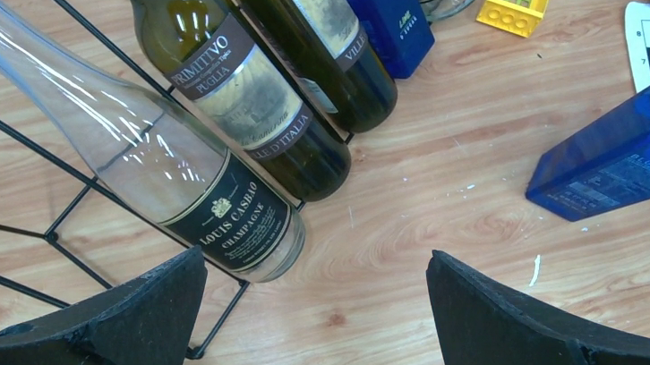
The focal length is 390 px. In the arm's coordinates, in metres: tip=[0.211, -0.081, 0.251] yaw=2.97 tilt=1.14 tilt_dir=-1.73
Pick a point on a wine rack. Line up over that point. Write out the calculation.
Wine rack: at (49, 233)
Where the gripper would land: (319, 288)
Error right in the image ≈ -0.276 m
Error up in the image ≈ 0.051 m
Image right, in the arm's axes = (cos(yaw), sin(yaw)) = (cos(2.97), sin(2.97)) = (-0.985, 0.171)
Image up, in the arm's axes = (-sin(yaw), cos(yaw)) = (-0.171, -0.985)
Move = error right × image right + error up × image up = -0.276 × (-0.985, 0.171) + 0.051 × (-0.171, -0.985) = (0.263, -0.097) m
Target = tip + move = (0.211, -0.081) + (0.263, -0.097) = (0.474, -0.178) m
Distance to move = √(0.263² + (-0.097)²) = 0.280 m
Lined up before moving (within 0.02 m)? 0.280 ≥ 0.02, so no
